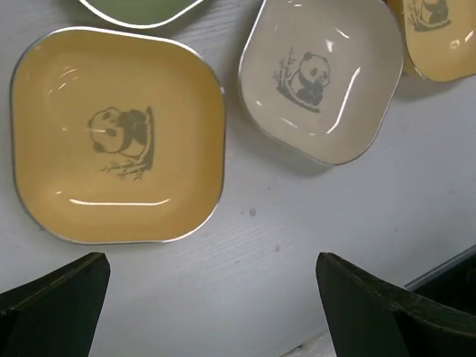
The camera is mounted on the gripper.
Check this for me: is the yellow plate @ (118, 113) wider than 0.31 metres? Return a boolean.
False

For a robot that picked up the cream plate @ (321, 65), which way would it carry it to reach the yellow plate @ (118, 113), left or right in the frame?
left

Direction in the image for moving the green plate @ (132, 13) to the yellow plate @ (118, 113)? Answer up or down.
down

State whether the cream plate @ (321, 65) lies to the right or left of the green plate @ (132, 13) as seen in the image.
right

